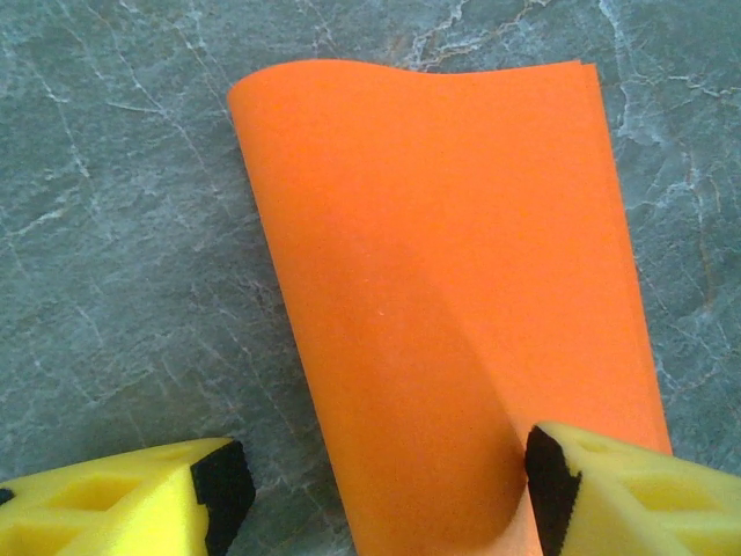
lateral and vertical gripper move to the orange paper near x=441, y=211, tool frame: right: 0.015 m / up: 0.043 m
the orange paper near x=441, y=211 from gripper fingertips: 0.052 m
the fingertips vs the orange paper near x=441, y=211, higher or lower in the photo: lower
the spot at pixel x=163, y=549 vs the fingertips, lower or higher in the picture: lower
